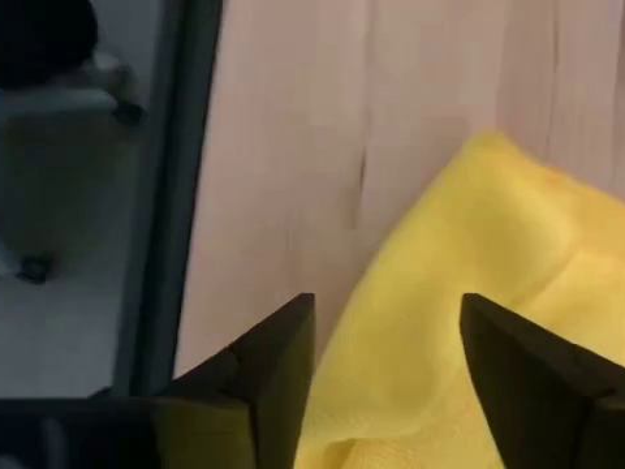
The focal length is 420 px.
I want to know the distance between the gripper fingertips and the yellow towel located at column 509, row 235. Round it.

The fingertips are 2 in from the yellow towel located at column 509, row 235.

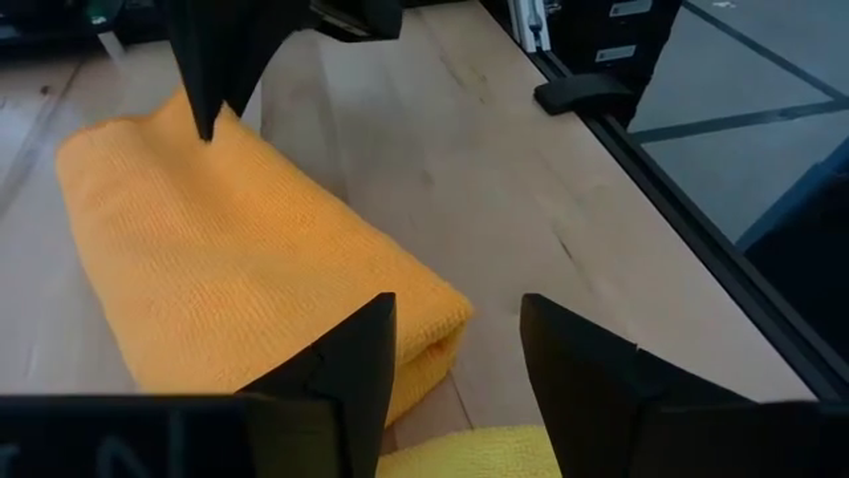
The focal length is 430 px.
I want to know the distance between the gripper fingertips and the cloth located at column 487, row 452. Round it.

The fingertips are 2 in from the cloth located at column 487, row 452.

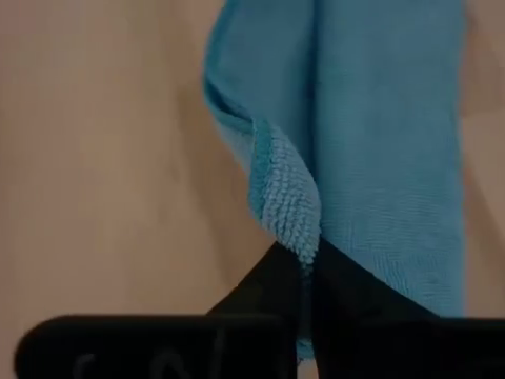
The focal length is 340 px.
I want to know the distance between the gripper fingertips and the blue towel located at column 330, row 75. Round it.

The fingertips are 4 in from the blue towel located at column 330, row 75.

